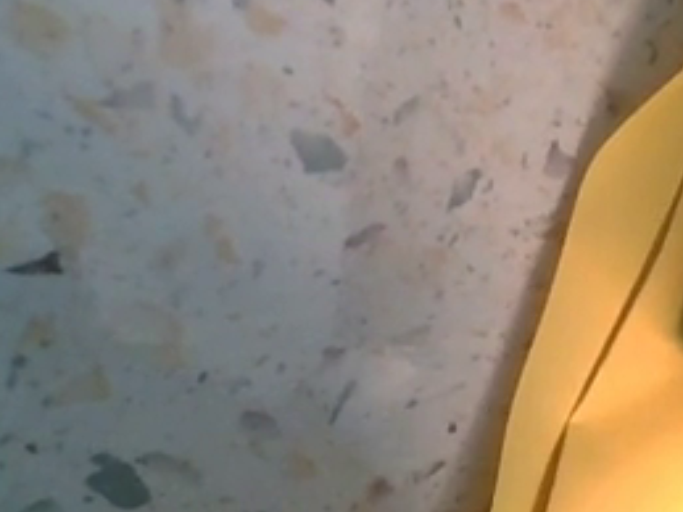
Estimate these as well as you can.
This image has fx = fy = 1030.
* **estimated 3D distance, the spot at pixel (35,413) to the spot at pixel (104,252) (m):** 0.01
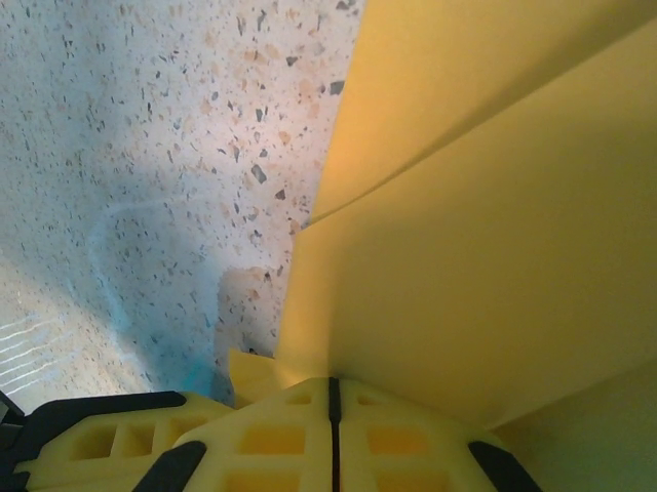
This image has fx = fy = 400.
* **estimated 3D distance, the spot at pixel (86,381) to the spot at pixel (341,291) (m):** 0.23
